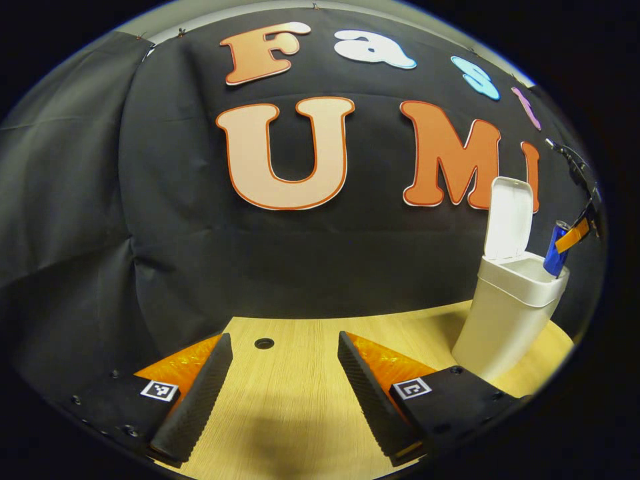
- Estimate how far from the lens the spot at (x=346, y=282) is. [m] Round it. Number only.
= 0.57
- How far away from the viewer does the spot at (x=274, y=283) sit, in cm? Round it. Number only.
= 57
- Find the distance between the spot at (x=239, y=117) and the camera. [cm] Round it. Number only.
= 39
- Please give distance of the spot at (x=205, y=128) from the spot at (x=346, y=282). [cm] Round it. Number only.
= 60
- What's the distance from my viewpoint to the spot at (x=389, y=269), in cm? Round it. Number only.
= 56
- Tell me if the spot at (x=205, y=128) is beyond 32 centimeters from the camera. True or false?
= True.
